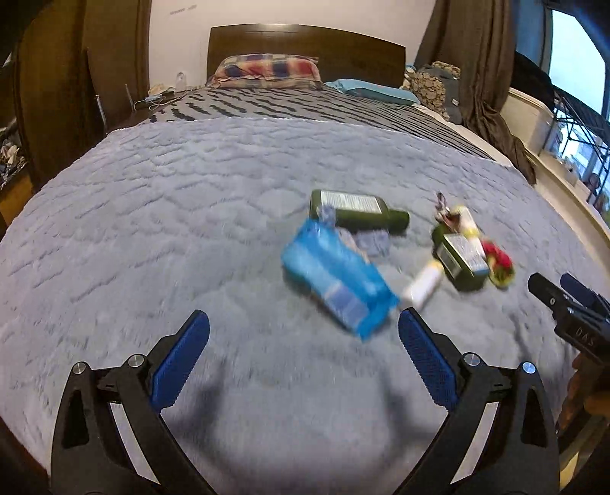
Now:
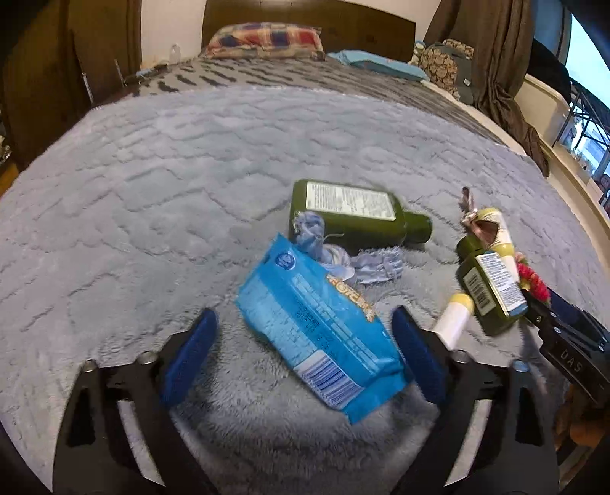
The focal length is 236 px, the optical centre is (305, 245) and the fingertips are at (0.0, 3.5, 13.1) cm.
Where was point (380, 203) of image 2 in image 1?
[371, 203]
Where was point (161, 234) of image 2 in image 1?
[215, 225]
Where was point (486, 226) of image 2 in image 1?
[455, 218]
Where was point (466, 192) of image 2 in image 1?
[439, 196]
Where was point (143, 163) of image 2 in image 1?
[185, 177]
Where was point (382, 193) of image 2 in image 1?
[372, 197]
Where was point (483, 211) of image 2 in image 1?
[453, 208]
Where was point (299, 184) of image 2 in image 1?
[315, 192]
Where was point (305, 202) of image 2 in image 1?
[320, 202]
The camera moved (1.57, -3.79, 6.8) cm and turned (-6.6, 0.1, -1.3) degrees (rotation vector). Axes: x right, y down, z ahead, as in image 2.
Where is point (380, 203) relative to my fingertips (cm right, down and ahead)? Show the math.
Same point in image 1: (371, 203)
Lens distortion: small
With the camera's turn undone = (371, 203) rotated by (6.6, -0.1, 1.3) degrees = (374, 176)
Shift in y = 176 − 203 = -27 px
Pixels from centre = 176 − 245 = -69 px
Depth = (focal length × move down − pixels from centre × move ahead) / shift = (236 × (-3.79) − (-69) × 6.8) / (-27) = (-894.44 − (-469.2)) / (-27) = -425.24 / (-27) = 15.7 cm
Right of the camera ≈ 5.3 cm
Down from the camera ≈ -2.9 cm
From the fingertips = (right, down, depth) − fingertips = (5.3, -2.9, 15.7) − (0.0, 3.5, 13.1) = (5.3, -6.4, 2.6) cm
If I closed now, would that point be between the fingertips? no
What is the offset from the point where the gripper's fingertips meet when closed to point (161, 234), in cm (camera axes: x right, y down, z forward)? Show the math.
Same point in image 1: (215, 225)
Lens distortion: too large to triangulate
Depth by eye ≈ 14.6 cm
Right of the camera ≈ -10.3 cm
Down from the camera ≈ -0.8 cm
From the fingertips = (right, down, depth) − fingertips = (-10.3, -0.8, 14.6) − (0.0, 3.5, 13.1) = (-10.3, -4.3, 1.5) cm
If I closed now, would that point be between the fingertips? no
